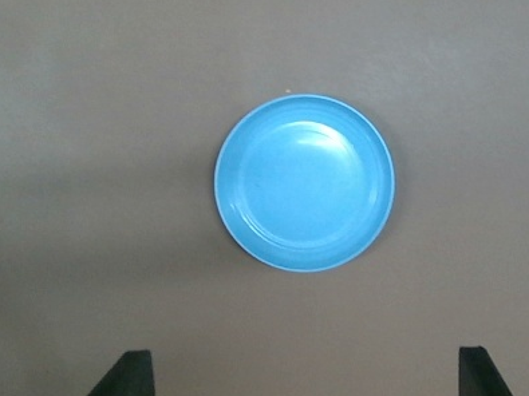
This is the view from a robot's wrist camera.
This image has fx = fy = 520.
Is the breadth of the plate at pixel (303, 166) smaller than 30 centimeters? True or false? true
